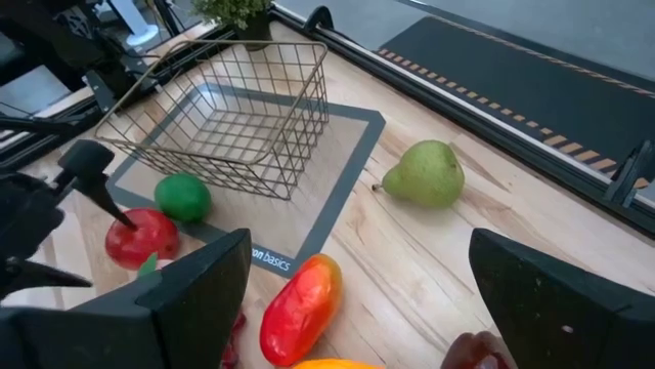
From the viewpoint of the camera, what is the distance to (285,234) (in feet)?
1.438

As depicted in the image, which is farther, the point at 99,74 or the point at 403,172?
the point at 99,74

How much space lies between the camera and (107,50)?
614 mm

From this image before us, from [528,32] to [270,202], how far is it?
2.042 metres

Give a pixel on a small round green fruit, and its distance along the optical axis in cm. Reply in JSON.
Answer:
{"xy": [183, 197], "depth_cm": 43.4}

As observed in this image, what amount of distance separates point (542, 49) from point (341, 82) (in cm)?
169.3

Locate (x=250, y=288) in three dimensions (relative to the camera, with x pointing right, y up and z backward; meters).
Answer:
(-0.098, -0.123, -0.404)

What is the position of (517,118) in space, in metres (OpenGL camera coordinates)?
(0.846, 0.310, -1.509)

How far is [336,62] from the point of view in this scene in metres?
0.637

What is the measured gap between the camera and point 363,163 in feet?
1.576

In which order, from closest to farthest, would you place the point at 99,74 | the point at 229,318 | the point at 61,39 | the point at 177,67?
the point at 229,318 < the point at 61,39 < the point at 99,74 < the point at 177,67

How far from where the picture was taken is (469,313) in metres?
0.339

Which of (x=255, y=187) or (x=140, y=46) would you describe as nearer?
(x=255, y=187)

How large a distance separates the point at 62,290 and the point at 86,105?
0.427m

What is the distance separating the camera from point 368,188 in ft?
1.487

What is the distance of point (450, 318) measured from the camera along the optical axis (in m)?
0.340

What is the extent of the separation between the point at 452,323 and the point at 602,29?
215.8 cm

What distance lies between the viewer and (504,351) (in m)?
0.266
